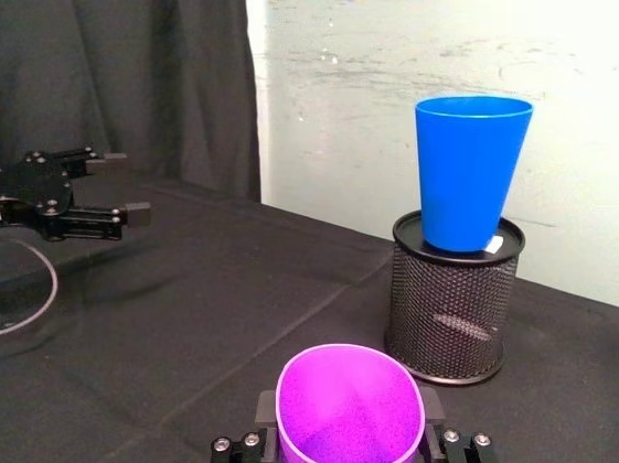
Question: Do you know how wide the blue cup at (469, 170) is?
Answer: Around 5.2 cm, I'd say.

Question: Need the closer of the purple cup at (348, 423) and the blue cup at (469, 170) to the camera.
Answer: The purple cup is in front.

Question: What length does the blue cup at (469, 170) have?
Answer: close to 9.8 cm

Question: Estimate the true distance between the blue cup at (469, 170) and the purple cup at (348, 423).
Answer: I get 14.5 cm.

